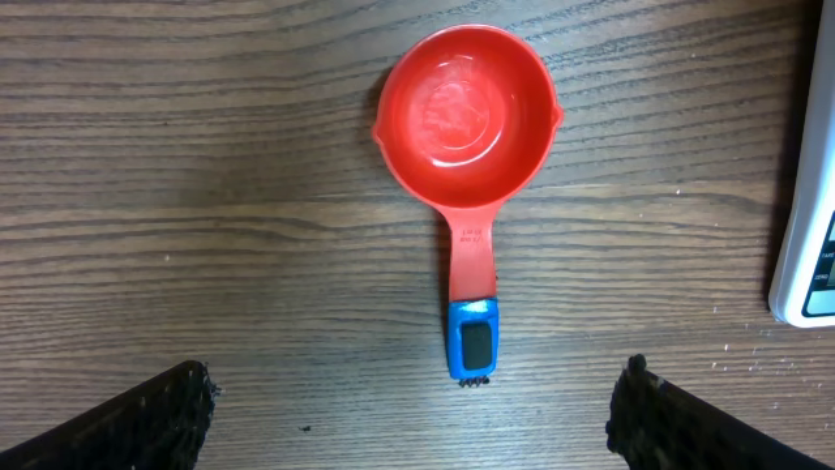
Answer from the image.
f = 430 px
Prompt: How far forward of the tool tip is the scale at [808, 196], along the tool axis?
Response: Depth-wise, along the approach, the scale at [808, 196] lies in front of the fingers by 9.7cm.

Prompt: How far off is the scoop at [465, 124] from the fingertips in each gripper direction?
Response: Expressed in the hand's own frame, the displacement to the scoop at [465, 124] is 2.0cm right, 3.6cm up and 10.7cm forward.

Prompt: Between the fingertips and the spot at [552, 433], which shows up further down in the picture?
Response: In the picture, the spot at [552, 433] appears further down.

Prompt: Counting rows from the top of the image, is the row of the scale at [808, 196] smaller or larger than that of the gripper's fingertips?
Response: The row number is smaller for the scale at [808, 196].

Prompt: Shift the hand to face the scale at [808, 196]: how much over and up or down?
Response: Depth aside, aligning with the scale at [808, 196] needs a move of 16.6cm right and 0.9cm up.

